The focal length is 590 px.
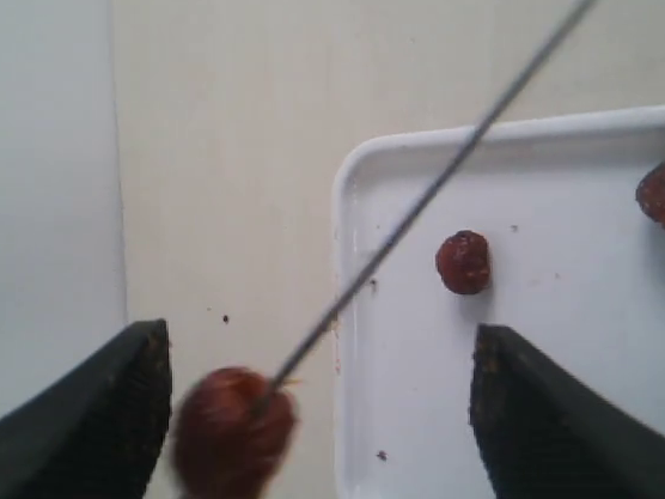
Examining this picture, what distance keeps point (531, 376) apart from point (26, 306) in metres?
0.365

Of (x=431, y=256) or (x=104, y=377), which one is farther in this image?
(x=431, y=256)

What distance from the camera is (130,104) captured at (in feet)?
1.366

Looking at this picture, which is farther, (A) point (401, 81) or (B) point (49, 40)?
(B) point (49, 40)

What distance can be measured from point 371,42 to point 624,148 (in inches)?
4.97

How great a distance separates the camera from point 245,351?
1.156 ft

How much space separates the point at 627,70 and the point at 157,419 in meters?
0.193

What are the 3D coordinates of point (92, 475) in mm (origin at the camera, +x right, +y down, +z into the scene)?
(-34, 31, 85)

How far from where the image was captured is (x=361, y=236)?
28.7 centimetres

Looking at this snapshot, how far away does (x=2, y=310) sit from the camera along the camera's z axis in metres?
0.369

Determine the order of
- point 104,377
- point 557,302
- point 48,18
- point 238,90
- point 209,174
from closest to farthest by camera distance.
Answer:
point 104,377
point 557,302
point 238,90
point 209,174
point 48,18

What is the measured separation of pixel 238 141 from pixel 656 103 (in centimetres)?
21.8

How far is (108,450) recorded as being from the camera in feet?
0.296

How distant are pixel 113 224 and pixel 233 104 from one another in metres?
0.150

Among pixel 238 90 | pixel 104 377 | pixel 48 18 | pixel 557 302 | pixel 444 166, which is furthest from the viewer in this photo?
pixel 48 18

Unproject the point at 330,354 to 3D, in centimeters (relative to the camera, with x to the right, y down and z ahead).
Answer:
(-0.1, 5.4, 30.9)

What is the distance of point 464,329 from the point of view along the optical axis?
0.257 metres

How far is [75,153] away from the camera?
40.8cm

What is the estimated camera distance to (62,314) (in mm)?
401

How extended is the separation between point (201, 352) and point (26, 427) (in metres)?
0.308

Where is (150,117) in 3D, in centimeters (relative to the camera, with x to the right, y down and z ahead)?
(-12.7, -9.1, 40.2)

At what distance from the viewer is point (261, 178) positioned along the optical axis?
334mm

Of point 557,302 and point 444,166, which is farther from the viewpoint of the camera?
point 444,166
